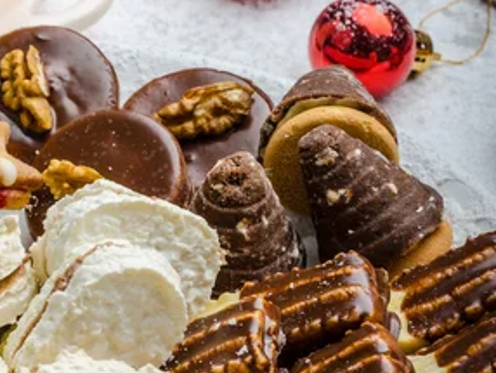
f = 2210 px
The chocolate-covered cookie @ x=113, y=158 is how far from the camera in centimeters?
The camera is 56.1 cm from the chocolate-covered cookie @ x=113, y=158.
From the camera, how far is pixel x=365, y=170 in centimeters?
Roughly 55.2 cm.
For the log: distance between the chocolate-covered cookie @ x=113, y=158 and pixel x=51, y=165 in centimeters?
About 1.6 cm, straight-line.
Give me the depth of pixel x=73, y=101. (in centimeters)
The camera is 59.2 cm from pixel x=73, y=101.
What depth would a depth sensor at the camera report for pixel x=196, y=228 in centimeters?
About 53.0 cm.
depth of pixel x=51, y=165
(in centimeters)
Close to 55.9 cm.
